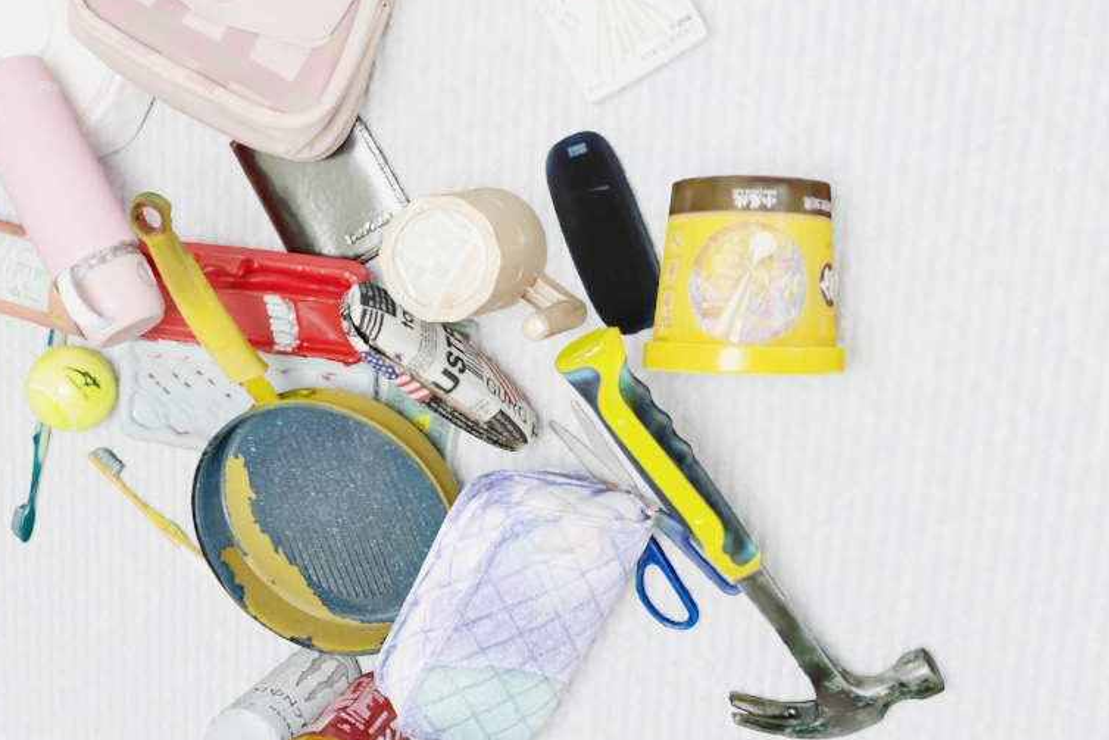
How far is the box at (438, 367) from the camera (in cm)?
86.7
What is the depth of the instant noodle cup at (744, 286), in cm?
80.7
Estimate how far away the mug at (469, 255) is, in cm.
86.0
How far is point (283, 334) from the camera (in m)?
0.929
